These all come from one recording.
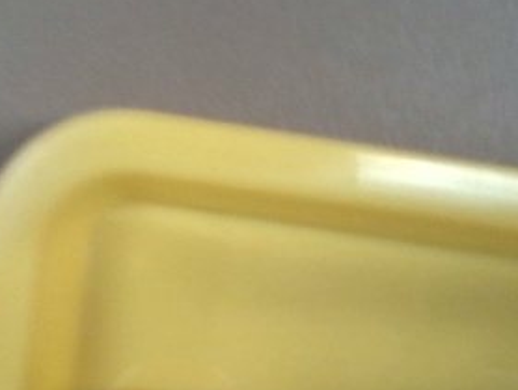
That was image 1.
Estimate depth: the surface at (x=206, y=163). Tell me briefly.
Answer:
18.6 centimeters.
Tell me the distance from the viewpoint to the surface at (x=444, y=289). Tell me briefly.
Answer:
Roughly 20.7 centimeters.
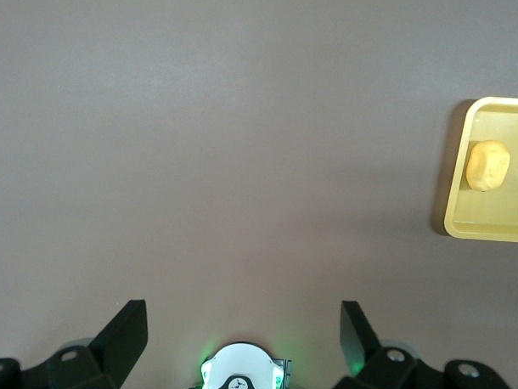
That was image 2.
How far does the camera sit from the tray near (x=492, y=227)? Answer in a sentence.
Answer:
That's 62.4 centimeters.
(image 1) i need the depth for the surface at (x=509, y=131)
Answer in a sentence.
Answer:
I'd say 20.7 centimeters.
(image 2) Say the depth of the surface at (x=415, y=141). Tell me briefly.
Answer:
About 60.3 centimeters.
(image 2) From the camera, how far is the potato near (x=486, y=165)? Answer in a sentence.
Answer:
I'd estimate 56.5 centimeters.
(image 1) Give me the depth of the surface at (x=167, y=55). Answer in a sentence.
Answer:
The depth is 19.7 centimeters.
